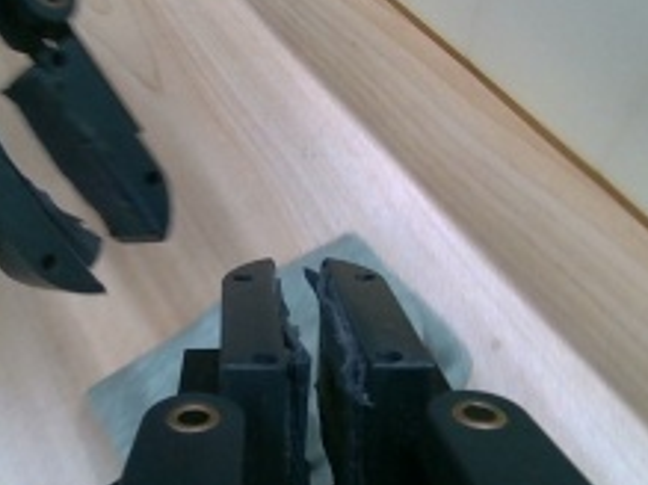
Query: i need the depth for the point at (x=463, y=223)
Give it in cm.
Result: The point at (x=463, y=223) appears at a camera distance of 19.7 cm.
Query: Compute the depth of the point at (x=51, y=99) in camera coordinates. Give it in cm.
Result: The point at (x=51, y=99) has a depth from the camera of 11.5 cm.
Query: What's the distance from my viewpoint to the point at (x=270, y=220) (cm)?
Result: The point at (x=270, y=220) is at a depth of 19.6 cm.
